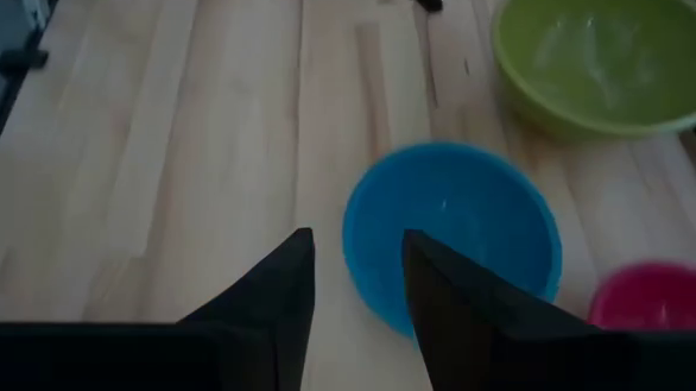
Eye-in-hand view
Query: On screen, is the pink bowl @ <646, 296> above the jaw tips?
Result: no
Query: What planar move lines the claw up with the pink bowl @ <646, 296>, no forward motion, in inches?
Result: right: 9.1 inches, then down: 4.9 inches
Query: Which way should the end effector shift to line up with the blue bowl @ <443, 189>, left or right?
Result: right
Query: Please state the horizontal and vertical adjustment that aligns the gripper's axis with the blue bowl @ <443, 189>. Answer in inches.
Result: right: 3.7 inches, then down: 2.7 inches
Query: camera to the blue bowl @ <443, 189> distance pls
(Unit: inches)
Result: about 13.0 inches
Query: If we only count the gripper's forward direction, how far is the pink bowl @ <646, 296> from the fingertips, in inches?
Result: about 5.5 inches
